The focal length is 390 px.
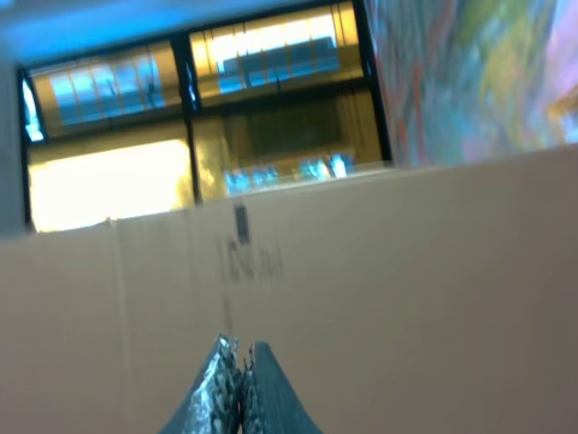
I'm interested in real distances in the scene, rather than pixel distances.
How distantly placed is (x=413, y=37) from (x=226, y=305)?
53.70 inches

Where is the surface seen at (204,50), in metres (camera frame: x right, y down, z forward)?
(-0.618, -1.208, 2.766)

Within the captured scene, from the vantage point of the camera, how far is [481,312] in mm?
627

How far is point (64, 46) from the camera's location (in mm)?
2692

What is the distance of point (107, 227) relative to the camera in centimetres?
69.6

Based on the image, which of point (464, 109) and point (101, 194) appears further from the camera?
point (101, 194)

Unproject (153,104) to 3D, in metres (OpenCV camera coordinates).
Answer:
(-1.005, -0.835, 2.797)

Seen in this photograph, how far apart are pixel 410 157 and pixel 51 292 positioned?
1.440m

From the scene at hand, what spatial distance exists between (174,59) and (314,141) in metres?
1.217

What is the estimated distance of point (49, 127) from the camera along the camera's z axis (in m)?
2.831

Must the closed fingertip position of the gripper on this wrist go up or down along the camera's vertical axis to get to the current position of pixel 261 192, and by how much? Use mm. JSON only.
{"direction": "up", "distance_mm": 78}

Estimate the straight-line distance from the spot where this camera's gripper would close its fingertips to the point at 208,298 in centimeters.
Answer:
59.6

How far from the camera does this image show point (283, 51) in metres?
2.712

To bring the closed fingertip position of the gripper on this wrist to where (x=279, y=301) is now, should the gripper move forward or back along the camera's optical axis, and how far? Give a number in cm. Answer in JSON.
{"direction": "forward", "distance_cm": 56.2}

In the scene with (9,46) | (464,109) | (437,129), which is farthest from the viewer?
(9,46)

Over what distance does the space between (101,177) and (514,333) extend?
2818 mm

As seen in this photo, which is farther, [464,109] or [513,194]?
[464,109]

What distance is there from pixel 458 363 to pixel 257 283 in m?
0.332

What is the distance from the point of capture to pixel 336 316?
0.646 m

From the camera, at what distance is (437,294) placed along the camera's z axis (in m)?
0.636

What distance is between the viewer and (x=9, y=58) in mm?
2720

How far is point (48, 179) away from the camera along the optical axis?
2804 millimetres

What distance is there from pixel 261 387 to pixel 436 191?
0.637 m

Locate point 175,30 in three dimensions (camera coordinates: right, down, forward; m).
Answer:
(-0.811, -1.324, 2.690)

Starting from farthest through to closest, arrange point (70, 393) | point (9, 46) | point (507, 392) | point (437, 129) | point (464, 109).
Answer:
point (9, 46), point (437, 129), point (464, 109), point (70, 393), point (507, 392)

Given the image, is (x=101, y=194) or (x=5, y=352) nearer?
(x=5, y=352)

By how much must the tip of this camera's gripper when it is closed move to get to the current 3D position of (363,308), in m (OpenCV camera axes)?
(0.127, 0.112, 0.550)
